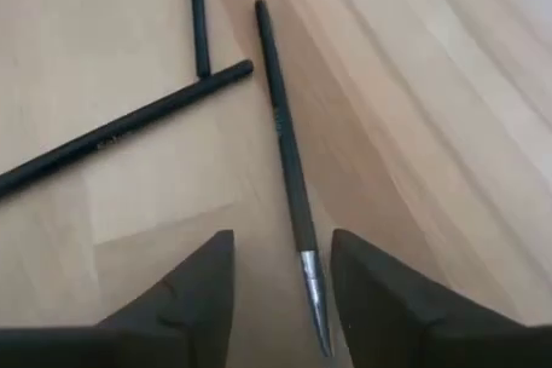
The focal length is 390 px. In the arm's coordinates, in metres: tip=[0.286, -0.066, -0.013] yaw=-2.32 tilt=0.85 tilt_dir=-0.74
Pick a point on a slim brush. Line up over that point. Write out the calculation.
Slim brush: at (288, 166)
Spot straight below the gripper: (285, 253)
Offset right in the picture ~ 0.002 m
Offset up in the picture ~ 0.028 m
Picture right, in the arm's axes = (cos(yaw), sin(yaw)) = (cos(-2.32), sin(-2.32)) = (-0.681, -0.732)
Picture up, in the arm's axes = (-sin(yaw), cos(yaw)) = (0.732, -0.681)
Move = offset right * picture right + offset up * picture up = 0.002 * (-0.681, -0.732) + 0.028 * (0.732, -0.681) = (0.019, -0.021) m
Goal = tip + move = (0.286, -0.066) + (0.019, -0.021) = (0.305, -0.087) m
Distance to move = sqrt(0.019**2 + (-0.021)**2) = 0.028 m
Lined up before moving (within 0.02 m)? 0.028 >= 0.02, so no
